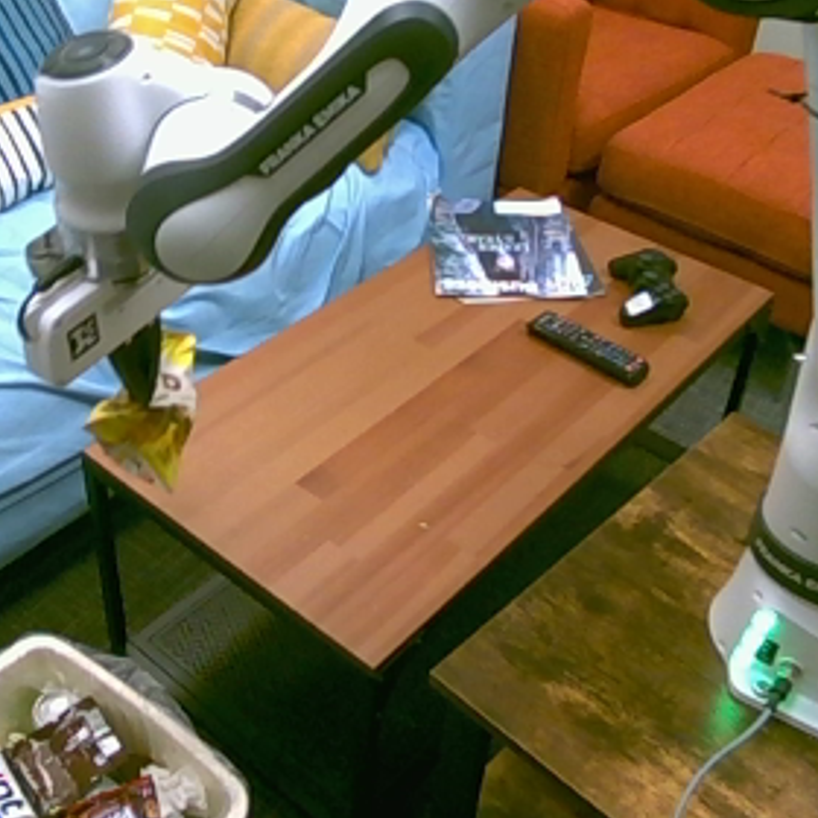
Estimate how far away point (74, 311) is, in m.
0.903
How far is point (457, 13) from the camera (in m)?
0.721
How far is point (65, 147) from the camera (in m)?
0.835
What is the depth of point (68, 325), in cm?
90.5
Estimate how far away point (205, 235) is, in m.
0.770
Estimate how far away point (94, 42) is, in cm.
83.3
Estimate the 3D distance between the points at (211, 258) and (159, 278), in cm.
20.2
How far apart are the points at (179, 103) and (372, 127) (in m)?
0.167
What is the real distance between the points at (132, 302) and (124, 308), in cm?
1.0
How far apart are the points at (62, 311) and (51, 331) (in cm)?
1.8
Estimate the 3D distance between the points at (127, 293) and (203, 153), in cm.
21.6
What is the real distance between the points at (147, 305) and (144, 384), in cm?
9.0
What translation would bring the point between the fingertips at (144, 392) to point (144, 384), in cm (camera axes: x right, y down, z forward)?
0.4, -0.9, -2.6
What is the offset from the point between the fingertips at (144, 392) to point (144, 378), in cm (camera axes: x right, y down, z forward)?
0.4, -1.5, -2.9
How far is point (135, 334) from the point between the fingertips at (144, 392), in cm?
8.6
